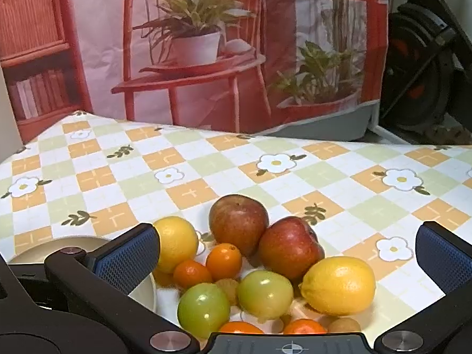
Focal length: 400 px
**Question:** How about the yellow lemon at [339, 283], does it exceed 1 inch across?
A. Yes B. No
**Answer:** A. Yes

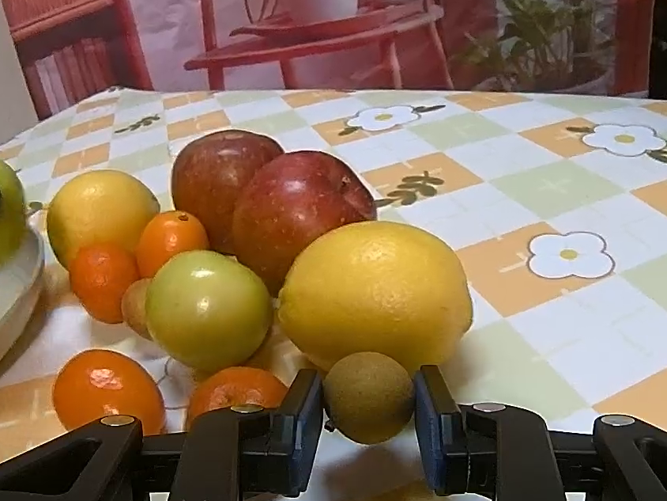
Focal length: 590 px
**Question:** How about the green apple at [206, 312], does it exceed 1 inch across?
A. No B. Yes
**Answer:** B. Yes

